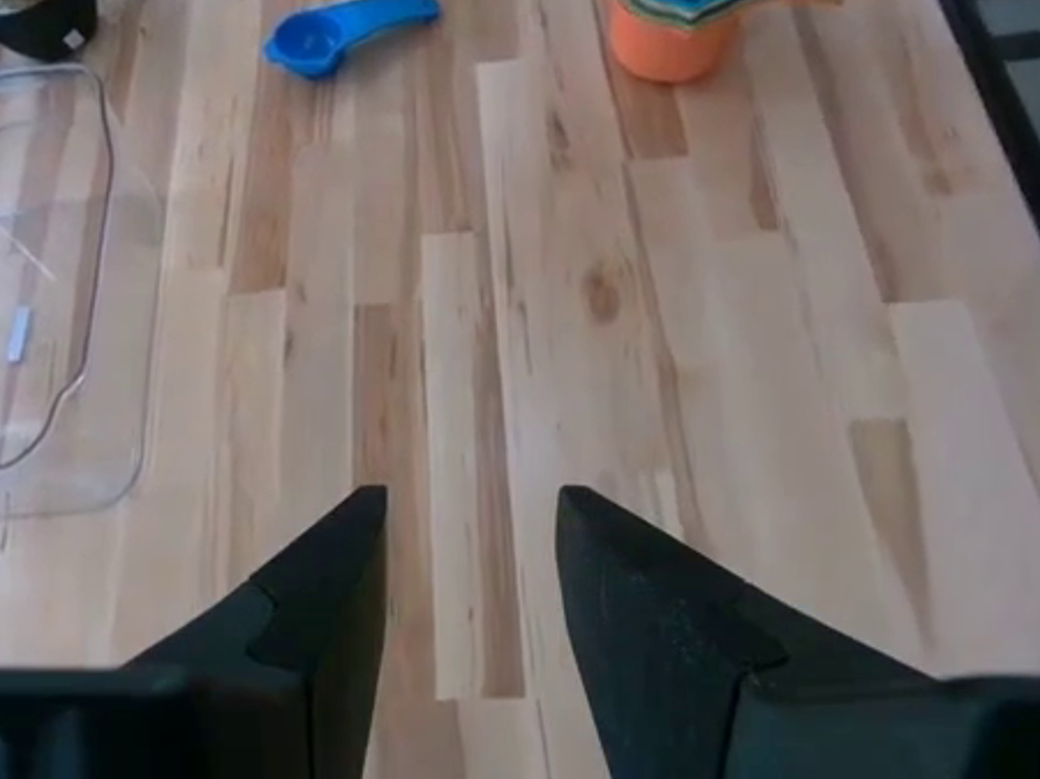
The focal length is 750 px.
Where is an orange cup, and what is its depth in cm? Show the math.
Position in the image: (669, 54)
Edges: (610, 36), (725, 52)
Apparent span = √((725 - 610)² + (52 - 36)²) = 116 px
Physical span ≈ 7.5 cm
Distance from the camera = focal length × physical span / apparent span = 750 × 7.5 / 116 = 48.5 cm
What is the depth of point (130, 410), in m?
0.466
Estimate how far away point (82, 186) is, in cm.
54.5
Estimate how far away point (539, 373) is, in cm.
44.0
